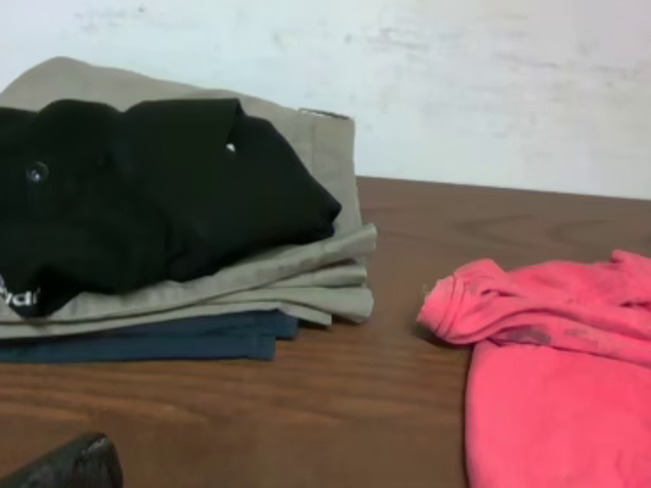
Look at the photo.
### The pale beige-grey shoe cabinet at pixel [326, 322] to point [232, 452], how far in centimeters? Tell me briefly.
The camera can't see the pale beige-grey shoe cabinet from here.

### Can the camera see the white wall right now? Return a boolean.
True

